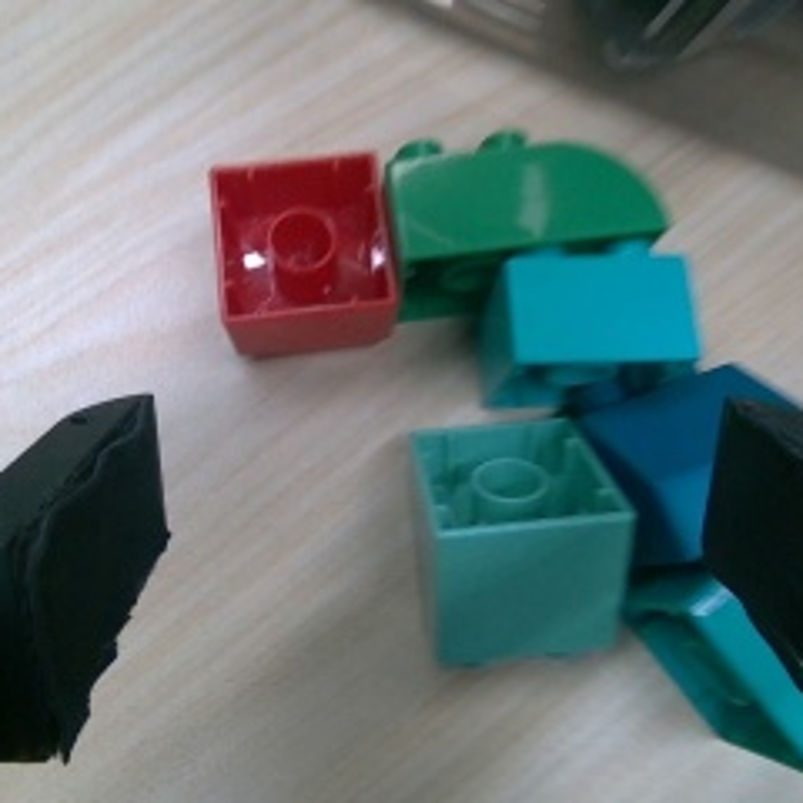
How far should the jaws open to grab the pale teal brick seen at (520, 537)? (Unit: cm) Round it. I'd estimate 3 cm.
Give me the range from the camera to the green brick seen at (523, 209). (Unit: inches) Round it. 5 in, roughly.
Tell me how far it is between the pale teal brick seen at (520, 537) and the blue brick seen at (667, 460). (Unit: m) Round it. I get 0.03 m.
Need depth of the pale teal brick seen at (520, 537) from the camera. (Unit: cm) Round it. Roughly 11 cm.
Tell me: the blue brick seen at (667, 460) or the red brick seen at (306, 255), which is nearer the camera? Looks like the blue brick.
